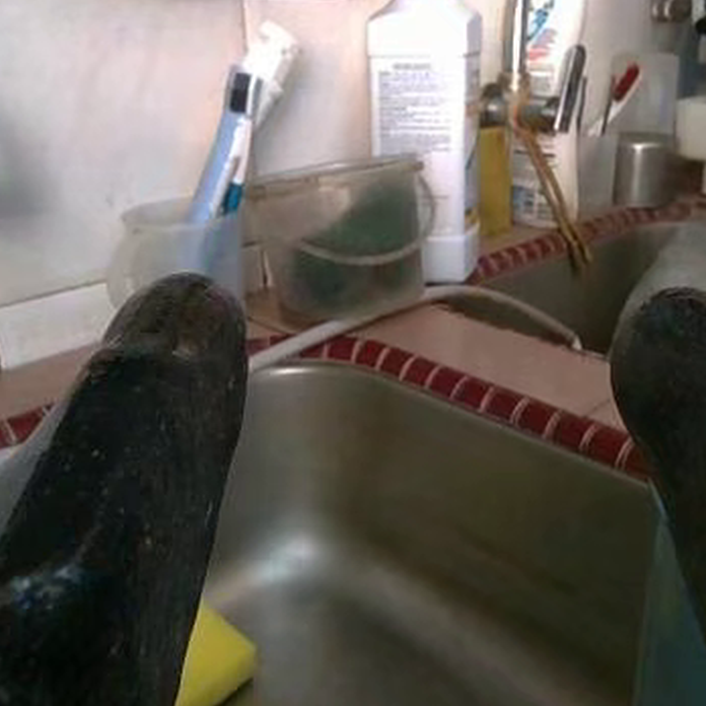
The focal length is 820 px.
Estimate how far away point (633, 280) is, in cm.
79.9
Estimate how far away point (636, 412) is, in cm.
10.2
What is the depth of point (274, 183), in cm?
49.0
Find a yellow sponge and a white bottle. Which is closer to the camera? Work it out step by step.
Yellow sponge: at (220, 654), depth ≈ 42.7 cm
White bottle: at (422, 39), depth ≈ 55.0 cm
Comparison: 42.7 < 55.0
Closer to the camera: yellow sponge
